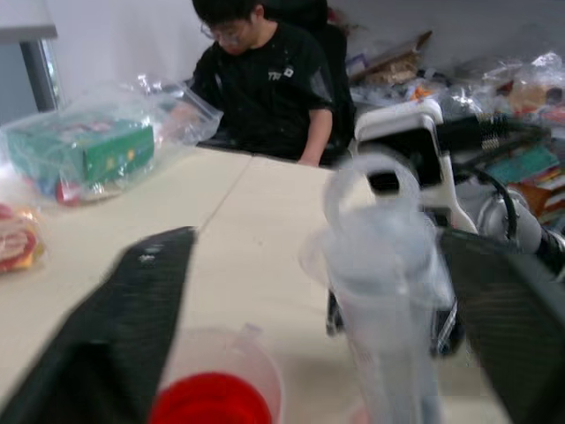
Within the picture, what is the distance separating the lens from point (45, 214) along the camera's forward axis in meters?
0.469

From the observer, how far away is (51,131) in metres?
0.488

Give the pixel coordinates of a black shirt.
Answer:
(265, 84)

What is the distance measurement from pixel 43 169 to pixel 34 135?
4.7 cm

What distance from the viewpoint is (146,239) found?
0.082m

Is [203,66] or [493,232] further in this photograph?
[203,66]

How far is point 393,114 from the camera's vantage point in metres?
0.178

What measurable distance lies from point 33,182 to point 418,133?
537 mm

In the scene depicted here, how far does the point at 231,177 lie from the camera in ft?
2.029

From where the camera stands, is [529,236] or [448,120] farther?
[529,236]

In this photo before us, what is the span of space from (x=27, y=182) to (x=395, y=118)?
0.544 m

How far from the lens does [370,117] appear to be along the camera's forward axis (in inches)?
7.31

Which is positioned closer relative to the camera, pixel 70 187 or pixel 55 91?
pixel 70 187

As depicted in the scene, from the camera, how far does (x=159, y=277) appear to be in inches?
2.92

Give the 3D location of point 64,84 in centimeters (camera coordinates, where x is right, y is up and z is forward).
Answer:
(-49.9, 29.6, 78.6)

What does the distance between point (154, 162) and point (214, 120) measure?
153 mm

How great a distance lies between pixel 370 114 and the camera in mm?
188

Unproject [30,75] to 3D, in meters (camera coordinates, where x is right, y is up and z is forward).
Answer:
(-0.535, 0.292, 0.727)
